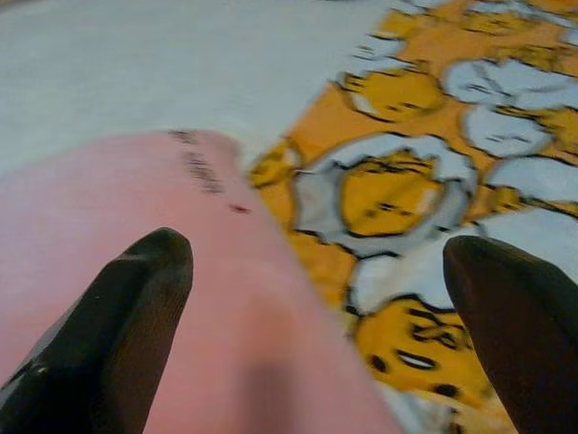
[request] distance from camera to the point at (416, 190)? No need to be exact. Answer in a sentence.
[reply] It's about 0.41 m away.
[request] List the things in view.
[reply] Pink fabric item, orange cartoon-print fabric, pale sheet, two dark gripper fingers
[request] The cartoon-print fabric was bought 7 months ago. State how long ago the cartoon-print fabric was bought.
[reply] 7 months ago
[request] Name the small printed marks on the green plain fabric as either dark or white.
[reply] Dark, but the plain fabric is pink.
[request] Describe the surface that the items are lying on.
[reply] They are lying on a pale, whitish surface that looks like a bed sheet.
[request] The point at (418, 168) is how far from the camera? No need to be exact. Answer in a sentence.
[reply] It's roughly 0.44 m from the lens.
